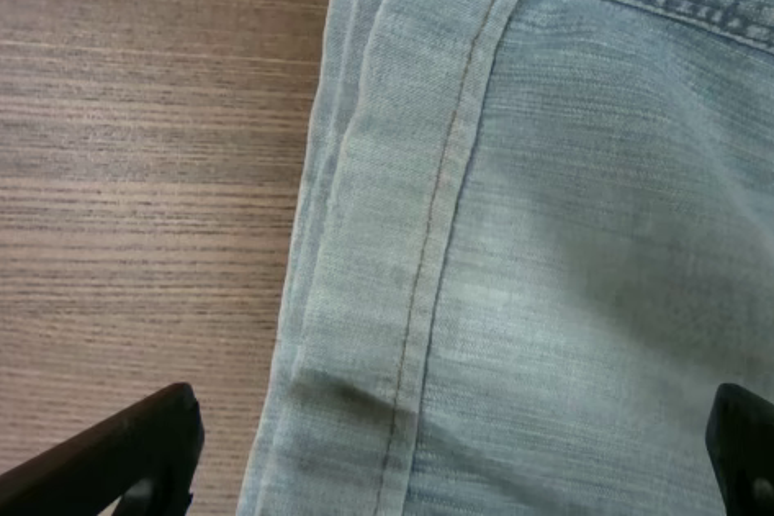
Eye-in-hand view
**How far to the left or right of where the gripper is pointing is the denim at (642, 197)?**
right by 0.056m

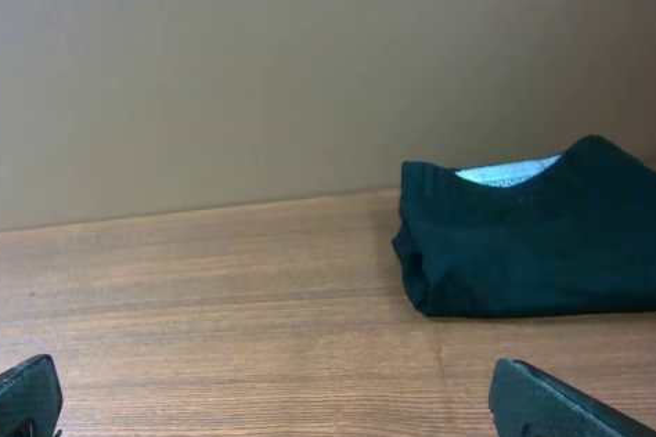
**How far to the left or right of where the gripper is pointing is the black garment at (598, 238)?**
right by 0.272m

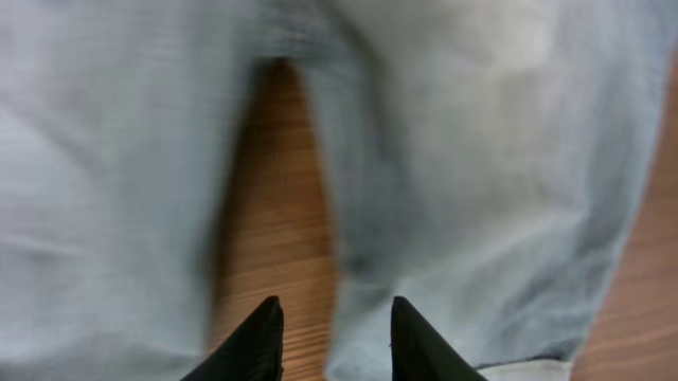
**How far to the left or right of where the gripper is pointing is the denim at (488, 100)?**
right by 0.086m

